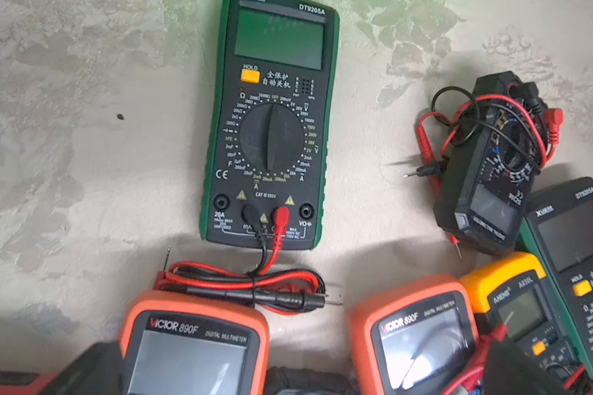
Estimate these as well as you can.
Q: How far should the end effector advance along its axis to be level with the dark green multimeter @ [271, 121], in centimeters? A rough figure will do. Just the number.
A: 17
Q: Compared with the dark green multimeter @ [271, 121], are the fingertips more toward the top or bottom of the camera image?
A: Bottom.
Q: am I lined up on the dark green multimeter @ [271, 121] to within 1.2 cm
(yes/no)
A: No.
